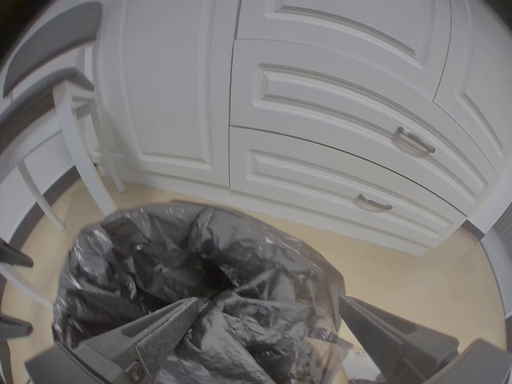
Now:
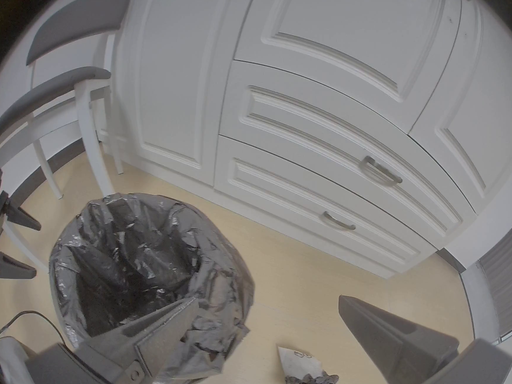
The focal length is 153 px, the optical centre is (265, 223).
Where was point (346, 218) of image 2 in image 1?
[382, 198]
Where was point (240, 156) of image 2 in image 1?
[258, 146]
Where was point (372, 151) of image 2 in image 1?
[404, 121]
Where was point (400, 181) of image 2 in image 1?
[433, 150]
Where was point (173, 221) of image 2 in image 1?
[203, 233]
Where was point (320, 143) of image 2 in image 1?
[349, 119]
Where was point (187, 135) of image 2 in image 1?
[192, 134]
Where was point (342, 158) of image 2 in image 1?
[374, 133]
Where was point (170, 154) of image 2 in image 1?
[175, 160]
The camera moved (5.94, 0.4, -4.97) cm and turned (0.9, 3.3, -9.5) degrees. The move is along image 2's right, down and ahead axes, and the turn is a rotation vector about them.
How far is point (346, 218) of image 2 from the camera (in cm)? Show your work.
Same point in image 1: (382, 198)
Lens distortion: too large to triangulate
Depth ≈ 40.5 cm
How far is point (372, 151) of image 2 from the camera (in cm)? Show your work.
Same point in image 1: (404, 121)
Lens distortion: too large to triangulate
Depth ≈ 26.8 cm
